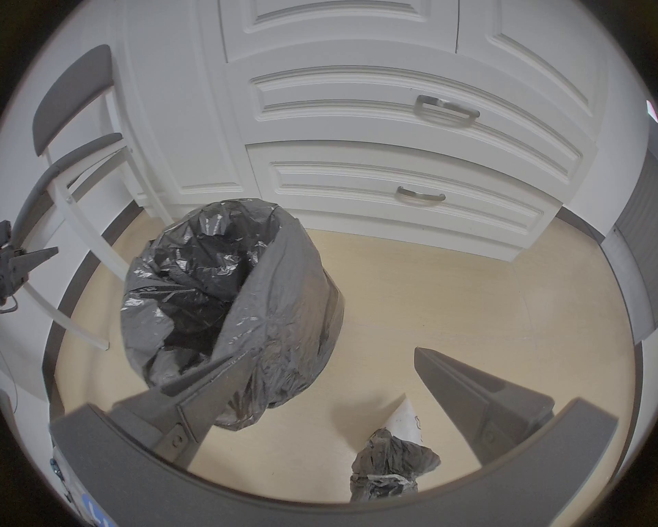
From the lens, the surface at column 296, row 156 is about 35 centimetres away.
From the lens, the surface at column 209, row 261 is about 21 centimetres away.
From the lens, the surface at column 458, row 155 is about 25 centimetres away.
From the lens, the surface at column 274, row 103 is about 25 centimetres away.
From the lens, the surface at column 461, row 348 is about 30 centimetres away.
